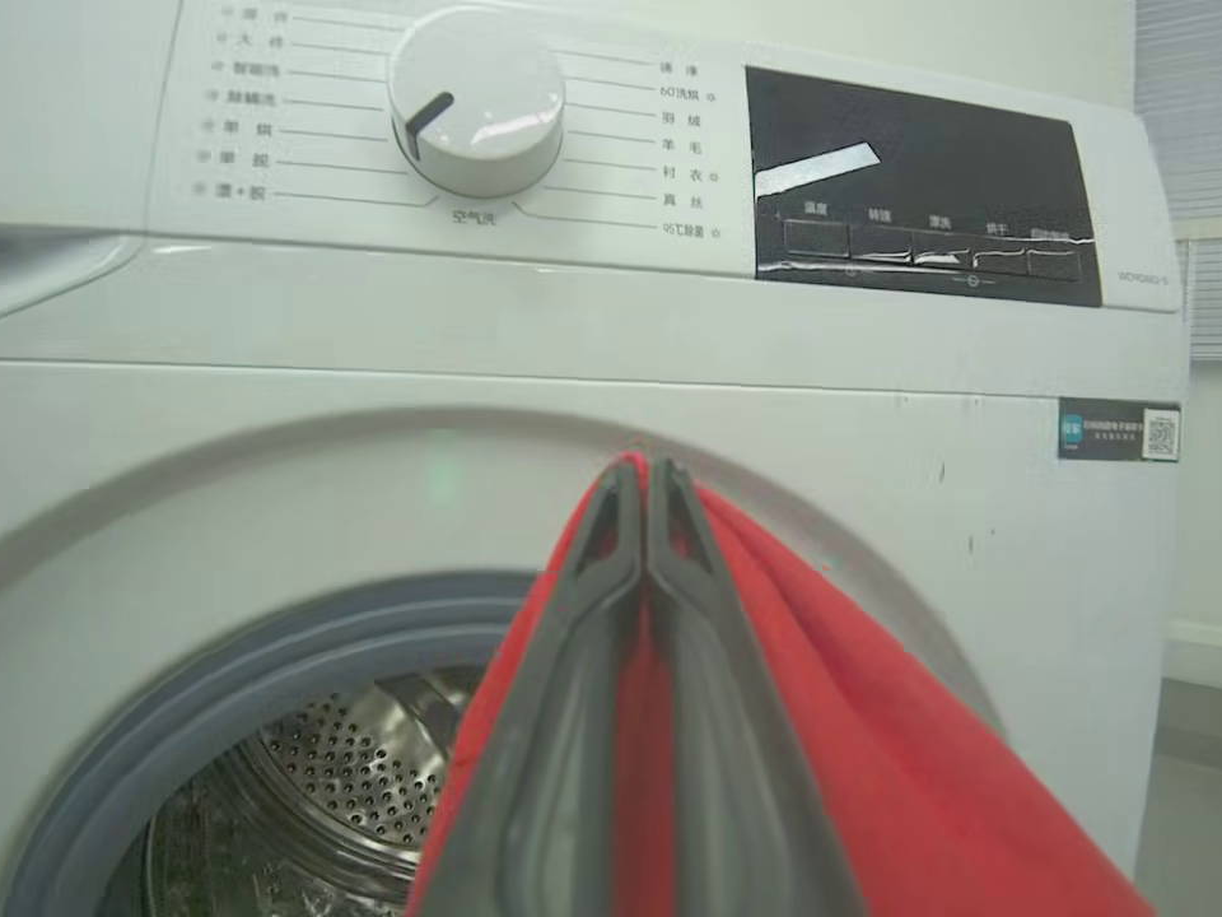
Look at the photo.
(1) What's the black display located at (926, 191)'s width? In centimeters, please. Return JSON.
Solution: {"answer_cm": 7.9}
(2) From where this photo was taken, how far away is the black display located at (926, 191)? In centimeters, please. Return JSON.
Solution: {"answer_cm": 23.9}
